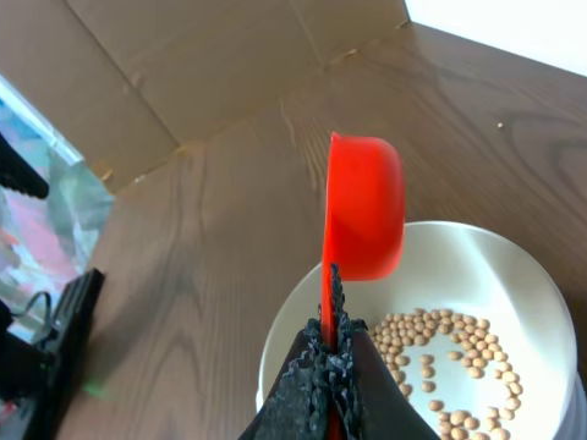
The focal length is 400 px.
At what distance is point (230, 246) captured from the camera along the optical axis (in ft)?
1.826

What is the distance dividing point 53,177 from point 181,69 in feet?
1.344

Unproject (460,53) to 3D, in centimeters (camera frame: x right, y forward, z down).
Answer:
(27.8, 63.8, -27.8)

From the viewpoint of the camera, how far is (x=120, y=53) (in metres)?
0.844

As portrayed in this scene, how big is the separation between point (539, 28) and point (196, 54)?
2.148 feet

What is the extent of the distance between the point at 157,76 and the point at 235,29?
19.7 cm

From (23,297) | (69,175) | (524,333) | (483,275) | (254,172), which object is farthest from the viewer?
(23,297)

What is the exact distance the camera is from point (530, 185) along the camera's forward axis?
369 millimetres

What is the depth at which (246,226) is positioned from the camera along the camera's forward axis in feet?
1.869

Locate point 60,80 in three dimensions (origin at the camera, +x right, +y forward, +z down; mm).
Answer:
(-488, 861, -295)

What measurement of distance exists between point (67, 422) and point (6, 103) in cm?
72.5

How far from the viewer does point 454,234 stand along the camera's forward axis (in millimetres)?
245

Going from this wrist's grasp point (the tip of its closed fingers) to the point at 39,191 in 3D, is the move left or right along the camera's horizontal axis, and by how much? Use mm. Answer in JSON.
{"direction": "left", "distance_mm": 173}

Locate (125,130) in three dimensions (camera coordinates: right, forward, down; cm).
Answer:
(-38.2, 93.1, -20.6)

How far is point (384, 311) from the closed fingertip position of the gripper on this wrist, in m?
0.209

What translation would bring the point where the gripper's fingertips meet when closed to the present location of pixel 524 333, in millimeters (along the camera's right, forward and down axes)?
(126, 124, 31)

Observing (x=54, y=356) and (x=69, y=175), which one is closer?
(x=54, y=356)

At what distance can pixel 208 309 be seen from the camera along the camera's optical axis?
47.8 centimetres

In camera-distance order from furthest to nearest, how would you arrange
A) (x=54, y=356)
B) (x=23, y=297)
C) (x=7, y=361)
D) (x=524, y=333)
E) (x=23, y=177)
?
(x=23, y=297) > (x=54, y=356) > (x=7, y=361) > (x=23, y=177) > (x=524, y=333)

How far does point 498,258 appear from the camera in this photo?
22.4cm

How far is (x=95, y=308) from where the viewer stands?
0.614 m

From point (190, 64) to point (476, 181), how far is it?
68.9 cm

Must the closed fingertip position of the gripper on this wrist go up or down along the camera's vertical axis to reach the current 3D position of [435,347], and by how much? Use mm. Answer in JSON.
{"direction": "down", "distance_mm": 51}

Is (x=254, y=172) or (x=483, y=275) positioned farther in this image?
(x=254, y=172)

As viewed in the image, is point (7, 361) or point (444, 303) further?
point (7, 361)

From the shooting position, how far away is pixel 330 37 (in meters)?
0.872

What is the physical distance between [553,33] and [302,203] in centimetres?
37.9
